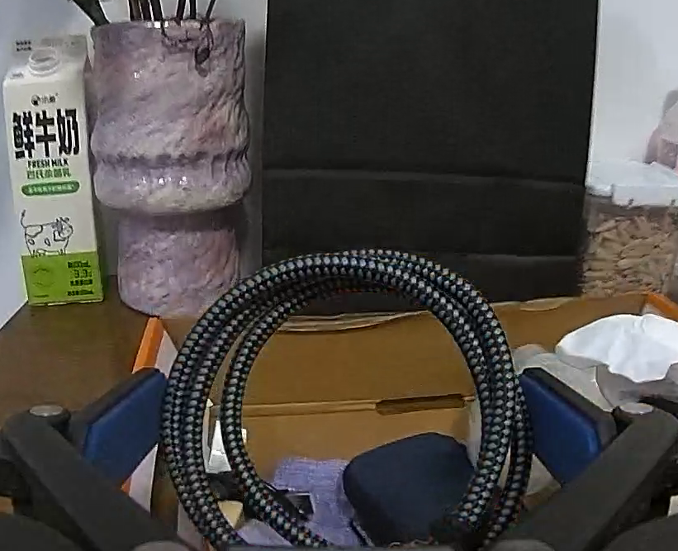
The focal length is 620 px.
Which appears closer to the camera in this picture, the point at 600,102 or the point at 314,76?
the point at 314,76

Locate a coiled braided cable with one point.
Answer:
(349, 400)

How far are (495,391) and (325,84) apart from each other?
1.159 ft

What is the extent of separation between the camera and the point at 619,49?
528 millimetres

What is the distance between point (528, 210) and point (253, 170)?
0.748 ft

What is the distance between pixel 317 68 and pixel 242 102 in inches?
3.00

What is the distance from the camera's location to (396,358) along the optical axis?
38.2cm

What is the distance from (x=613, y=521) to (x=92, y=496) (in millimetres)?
67

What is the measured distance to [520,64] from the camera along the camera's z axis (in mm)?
428

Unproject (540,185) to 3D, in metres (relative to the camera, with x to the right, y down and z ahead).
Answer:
(0.158, -0.069, 0.461)

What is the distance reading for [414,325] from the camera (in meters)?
0.373

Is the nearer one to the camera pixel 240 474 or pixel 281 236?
pixel 240 474

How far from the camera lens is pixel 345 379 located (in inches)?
15.10

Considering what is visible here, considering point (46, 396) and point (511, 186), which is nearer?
point (46, 396)

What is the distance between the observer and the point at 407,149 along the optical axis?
18.05 inches

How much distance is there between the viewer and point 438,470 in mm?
287

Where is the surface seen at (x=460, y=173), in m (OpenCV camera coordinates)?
(0.093, -0.078, 0.463)

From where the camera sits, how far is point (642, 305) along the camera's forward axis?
394 millimetres
